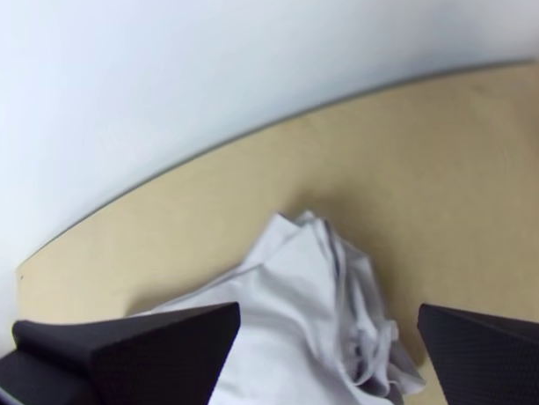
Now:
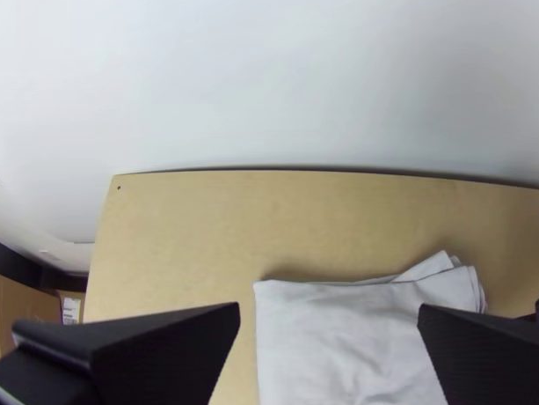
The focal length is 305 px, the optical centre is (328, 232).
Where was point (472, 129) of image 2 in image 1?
[283, 47]
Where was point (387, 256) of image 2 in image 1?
[233, 245]
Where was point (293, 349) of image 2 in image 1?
hidden
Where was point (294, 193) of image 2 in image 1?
[131, 217]
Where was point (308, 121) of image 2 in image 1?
[101, 145]
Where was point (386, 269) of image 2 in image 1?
[234, 262]
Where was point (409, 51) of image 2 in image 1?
[120, 21]
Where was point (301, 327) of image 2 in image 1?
hidden
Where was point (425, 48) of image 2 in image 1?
[133, 6]
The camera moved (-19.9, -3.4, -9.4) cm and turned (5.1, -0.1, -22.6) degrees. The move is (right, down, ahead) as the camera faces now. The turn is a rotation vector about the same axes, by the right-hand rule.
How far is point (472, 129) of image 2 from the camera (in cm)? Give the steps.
In image 1: (283, 47)
Lens distortion: too large to triangulate
Estimated depth ~ 42.7 cm
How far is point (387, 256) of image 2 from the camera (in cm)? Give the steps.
In image 1: (233, 245)
Lens distortion: small
Without the rotation = (233, 245) rotated by (-5.1, 0.1, 22.6) degrees = (230, 234)
Disparity in x = 230 - 387 = -157 px
Pixels from centre = 230 - 328 = -98 px
Depth = (focal length * move right - pixels from centre * move ahead) / disparity = (305 * (-19.9) - (-98) * (-9.4)) / (-157) = (-6069.5 - 921.2) / (-157) = -6990.7 / (-157) = 44.5 cm
